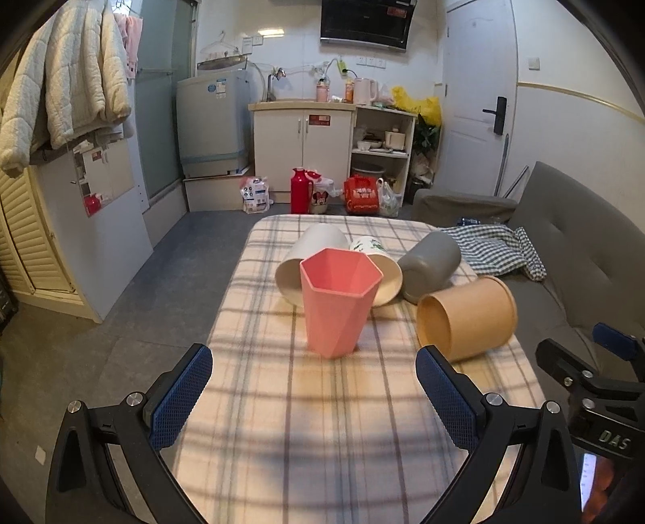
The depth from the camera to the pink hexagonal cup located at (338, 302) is 19cm.
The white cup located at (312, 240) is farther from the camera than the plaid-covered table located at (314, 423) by 11cm.
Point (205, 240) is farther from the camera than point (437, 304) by 120cm.
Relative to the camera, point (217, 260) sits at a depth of 126cm.
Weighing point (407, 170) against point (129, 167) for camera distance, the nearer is point (129, 167).
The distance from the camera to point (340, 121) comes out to 149cm.
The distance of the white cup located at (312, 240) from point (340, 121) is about 160cm.
